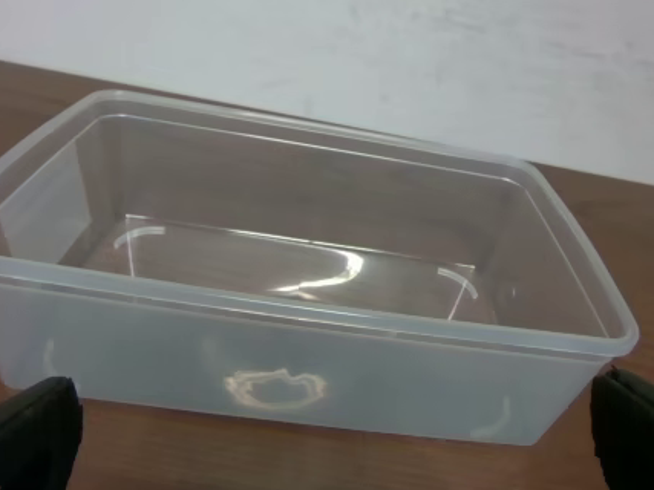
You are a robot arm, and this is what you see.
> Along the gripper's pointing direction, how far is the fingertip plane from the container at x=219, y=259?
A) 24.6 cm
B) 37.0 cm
A
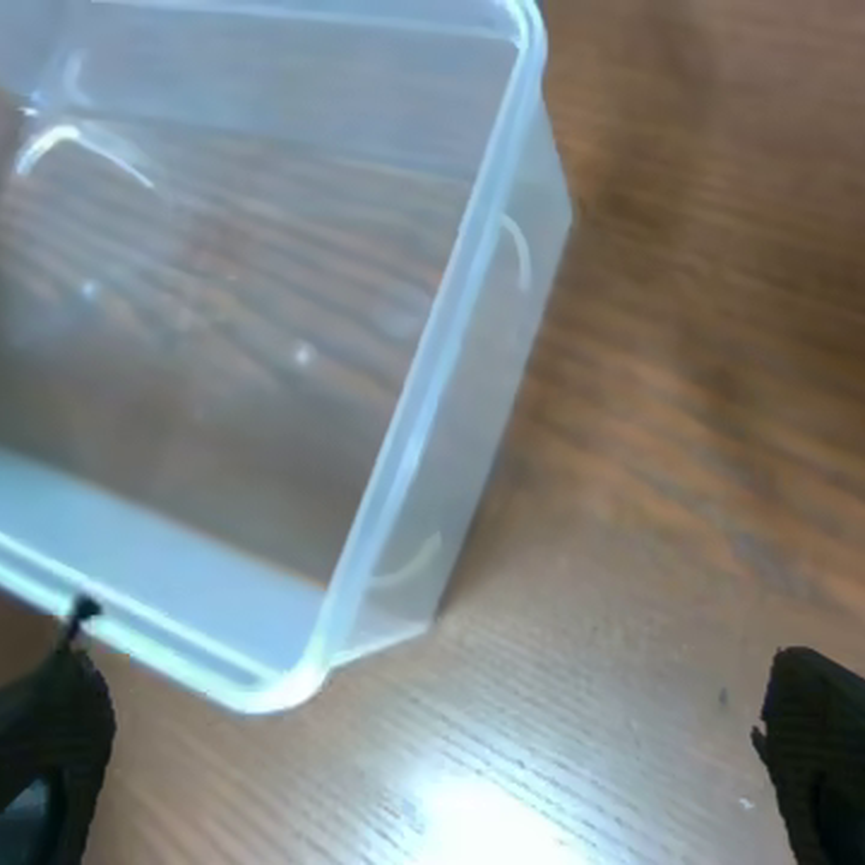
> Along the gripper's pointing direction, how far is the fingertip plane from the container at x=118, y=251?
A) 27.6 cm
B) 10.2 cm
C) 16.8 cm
A
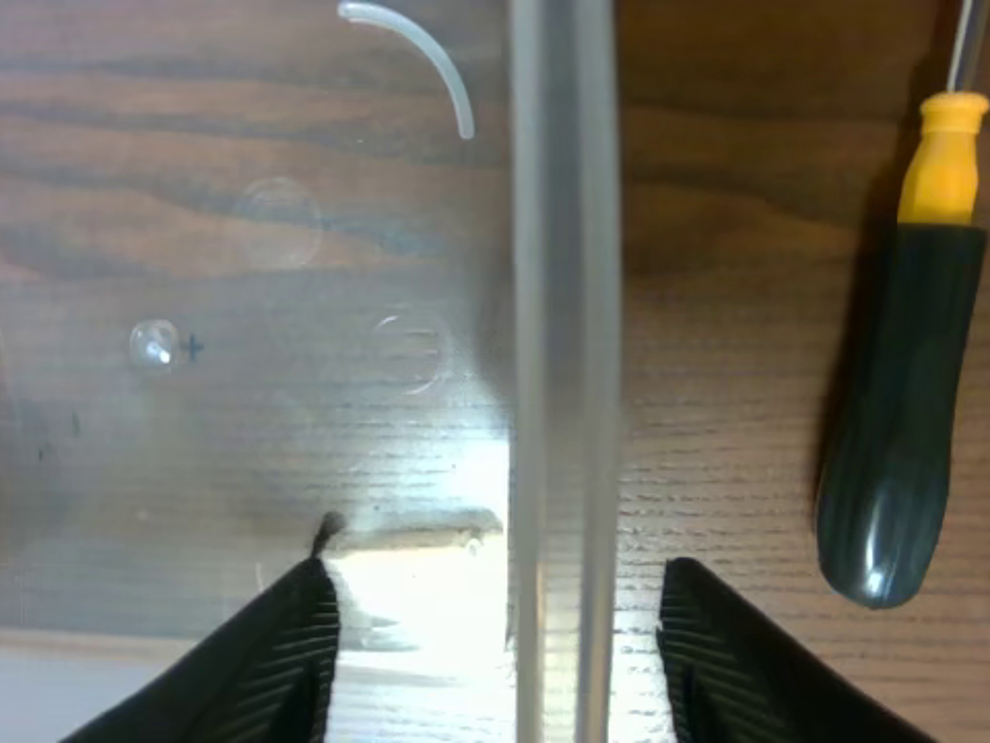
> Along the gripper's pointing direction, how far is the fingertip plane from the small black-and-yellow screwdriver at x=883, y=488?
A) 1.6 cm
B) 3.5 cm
B
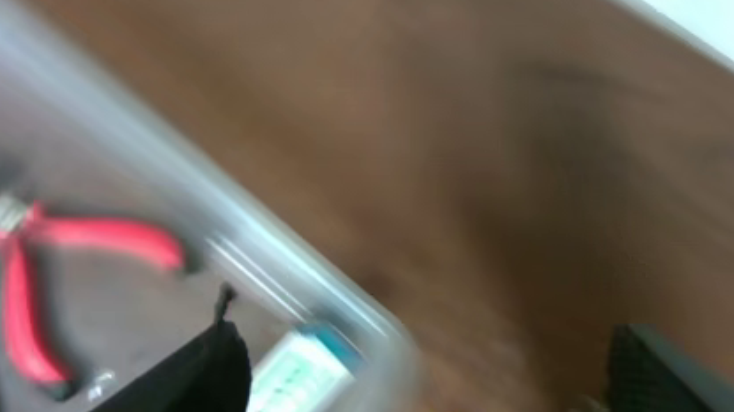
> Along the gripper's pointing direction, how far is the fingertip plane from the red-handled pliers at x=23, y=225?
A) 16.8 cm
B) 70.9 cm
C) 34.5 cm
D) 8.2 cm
A
